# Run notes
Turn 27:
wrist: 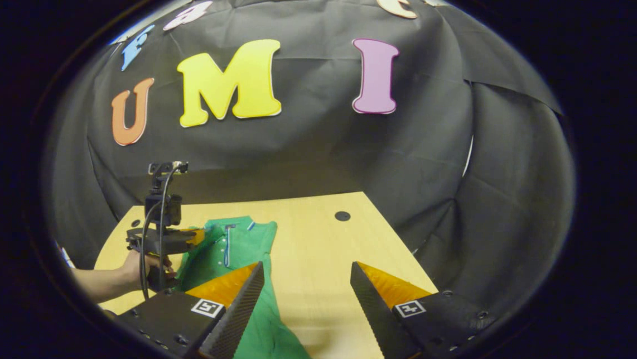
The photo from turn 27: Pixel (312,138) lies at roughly 0.539 m from the camera.
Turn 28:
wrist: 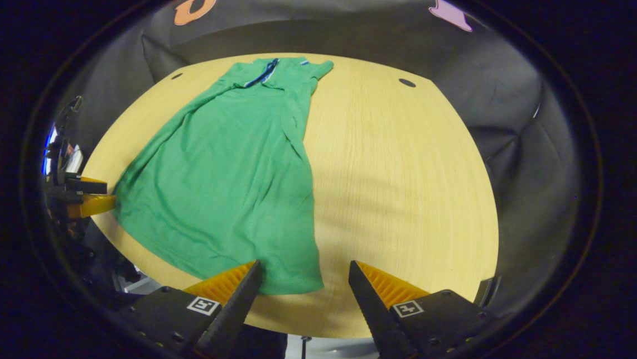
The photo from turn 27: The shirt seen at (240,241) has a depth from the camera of 0.435 m.
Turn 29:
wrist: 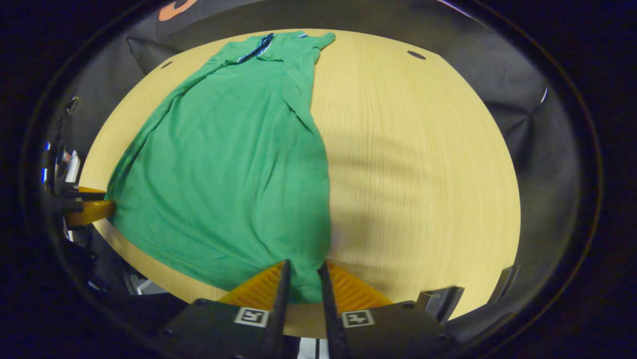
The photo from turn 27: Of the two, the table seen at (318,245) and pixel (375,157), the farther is pixel (375,157).
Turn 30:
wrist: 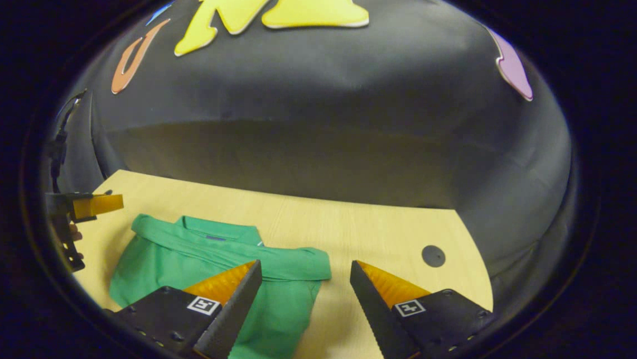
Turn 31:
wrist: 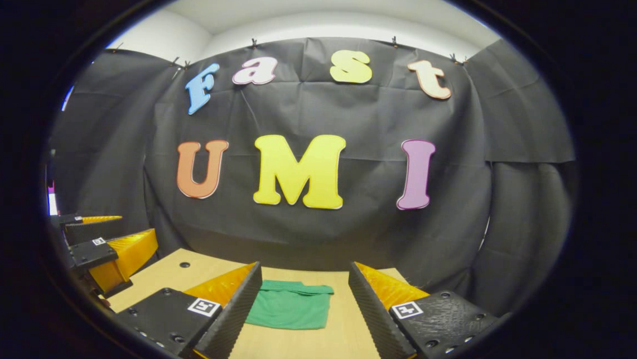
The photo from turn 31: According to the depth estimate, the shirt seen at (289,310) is 0.411 m from the camera.
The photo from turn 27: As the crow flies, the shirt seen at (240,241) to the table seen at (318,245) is 0.219 m.
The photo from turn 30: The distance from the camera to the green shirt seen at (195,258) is 0.185 m.
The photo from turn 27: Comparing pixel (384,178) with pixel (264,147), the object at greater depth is pixel (384,178).
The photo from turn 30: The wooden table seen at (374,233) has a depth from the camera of 0.287 m.
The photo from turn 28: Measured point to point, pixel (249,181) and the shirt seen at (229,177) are 0.029 m apart.
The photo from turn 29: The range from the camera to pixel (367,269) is 0.129 m.
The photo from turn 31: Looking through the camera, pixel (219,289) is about 0.081 m away.
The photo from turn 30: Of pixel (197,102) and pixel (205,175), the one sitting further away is pixel (205,175).
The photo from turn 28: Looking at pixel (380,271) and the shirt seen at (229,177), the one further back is the shirt seen at (229,177).
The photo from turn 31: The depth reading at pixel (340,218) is 0.656 m.
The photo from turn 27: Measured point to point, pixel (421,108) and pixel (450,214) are 0.500 m apart.
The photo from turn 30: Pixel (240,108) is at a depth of 0.228 m.
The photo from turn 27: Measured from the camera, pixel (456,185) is 0.585 m away.
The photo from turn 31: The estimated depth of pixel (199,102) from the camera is 0.723 m.
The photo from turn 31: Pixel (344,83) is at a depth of 0.725 m.
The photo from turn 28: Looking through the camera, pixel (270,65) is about 0.347 m away.
